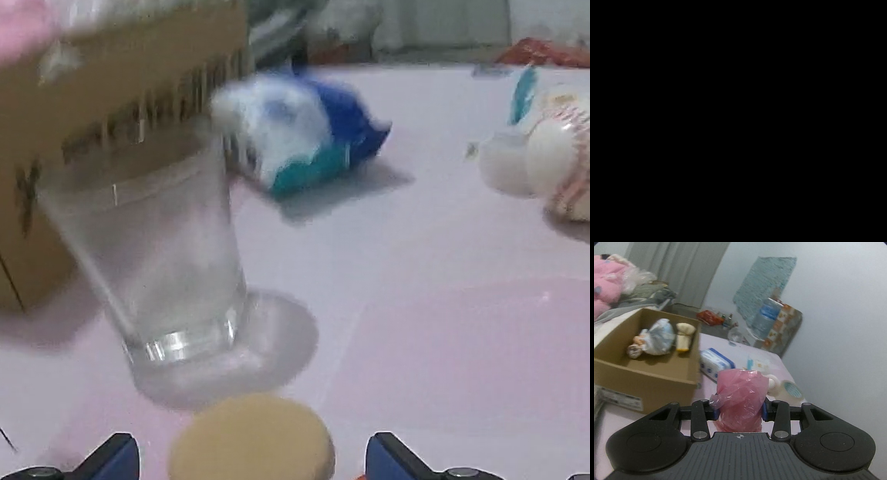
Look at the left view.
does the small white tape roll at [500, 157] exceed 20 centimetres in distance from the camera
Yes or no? Yes
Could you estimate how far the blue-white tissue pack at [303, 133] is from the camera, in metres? 0.329 metres from the camera.
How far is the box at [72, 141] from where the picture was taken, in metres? About 0.300 metres from the camera.
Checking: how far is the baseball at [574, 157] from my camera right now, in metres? I'd estimate 0.237 metres.
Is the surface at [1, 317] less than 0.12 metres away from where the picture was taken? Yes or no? No
